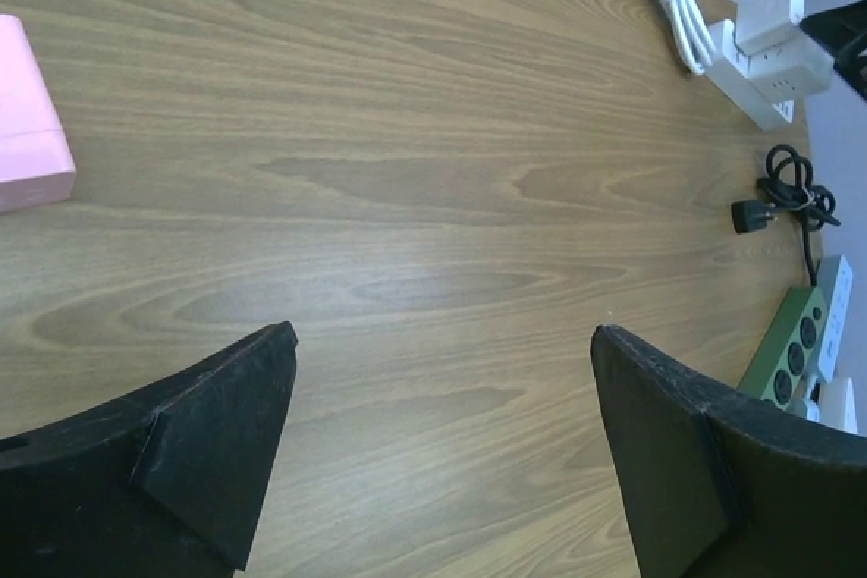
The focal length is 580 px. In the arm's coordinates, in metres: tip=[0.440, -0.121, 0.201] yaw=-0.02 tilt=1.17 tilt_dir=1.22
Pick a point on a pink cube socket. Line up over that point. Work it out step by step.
Pink cube socket: at (33, 165)
Spot straight below the gripper: (240, 355)
Gap right in the image ≈ -0.093 m
Gap up in the image ≈ 0.065 m
Image right, in the arm's axes = (cos(yaw), sin(yaw)) = (cos(-0.02), sin(-0.02)) = (1.000, -0.020)
Image up, in the arm's axes = (-sin(yaw), cos(yaw)) = (0.020, 1.000)
Move = gap right × image right + gap up × image up = -0.093 × (1.000, -0.020) + 0.065 × (0.020, 1.000) = (-0.092, 0.067) m
Target = tip + move = (0.440, -0.121) + (-0.092, 0.067) = (0.348, -0.054) m
Length of the move = √((-0.092)² + 0.067²) = 0.114 m
Lined up before moving (within 0.02 m)? 0.114 ≥ 0.02, so no
